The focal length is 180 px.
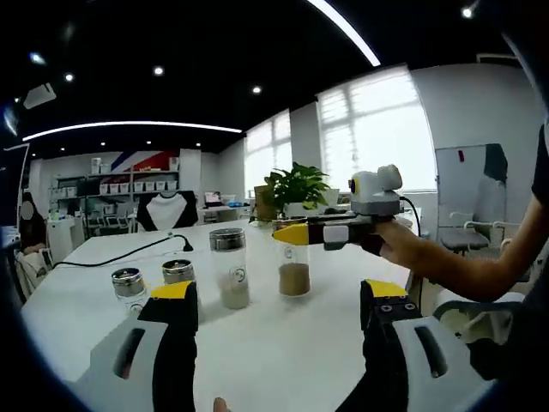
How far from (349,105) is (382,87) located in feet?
2.019

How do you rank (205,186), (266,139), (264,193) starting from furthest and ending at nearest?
(205,186)
(266,139)
(264,193)

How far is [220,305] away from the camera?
24.6cm

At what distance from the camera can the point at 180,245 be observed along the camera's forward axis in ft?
2.057

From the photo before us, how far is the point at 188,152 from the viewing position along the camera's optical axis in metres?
4.766

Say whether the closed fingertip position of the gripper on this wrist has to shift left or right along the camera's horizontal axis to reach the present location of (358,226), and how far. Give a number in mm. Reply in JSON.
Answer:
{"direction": "right", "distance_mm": 102}

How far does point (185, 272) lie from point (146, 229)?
1124 millimetres

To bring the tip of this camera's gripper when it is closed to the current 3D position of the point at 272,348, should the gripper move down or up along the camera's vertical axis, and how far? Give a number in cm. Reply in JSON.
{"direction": "down", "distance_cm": 11.2}

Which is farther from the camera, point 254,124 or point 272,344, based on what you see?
point 254,124

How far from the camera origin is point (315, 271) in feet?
1.236

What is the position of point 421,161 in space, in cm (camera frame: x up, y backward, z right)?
(51.8, -166.7, 173.0)

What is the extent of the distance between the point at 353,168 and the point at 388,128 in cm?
78.5

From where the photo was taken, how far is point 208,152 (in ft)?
17.318

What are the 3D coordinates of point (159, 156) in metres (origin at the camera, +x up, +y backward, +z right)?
(1.402, -4.330, -3.577)

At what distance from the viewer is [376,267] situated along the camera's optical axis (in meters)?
0.353

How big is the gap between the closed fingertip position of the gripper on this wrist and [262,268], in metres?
0.310

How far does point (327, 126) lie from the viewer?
266.6cm

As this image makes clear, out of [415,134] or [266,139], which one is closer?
[415,134]

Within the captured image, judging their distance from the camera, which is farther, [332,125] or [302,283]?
[332,125]

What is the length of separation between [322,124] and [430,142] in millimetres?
1743

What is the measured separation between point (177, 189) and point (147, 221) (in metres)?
4.027

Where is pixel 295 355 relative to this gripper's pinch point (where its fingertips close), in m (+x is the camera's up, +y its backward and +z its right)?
(-0.112, -0.018, 0.019)

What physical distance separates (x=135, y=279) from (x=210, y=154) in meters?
5.810

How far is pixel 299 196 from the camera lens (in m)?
1.026

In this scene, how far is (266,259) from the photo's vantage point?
478mm

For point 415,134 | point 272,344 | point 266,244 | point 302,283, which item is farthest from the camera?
point 415,134

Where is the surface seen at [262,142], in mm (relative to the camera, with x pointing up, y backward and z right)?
(1424, -3963, -419)
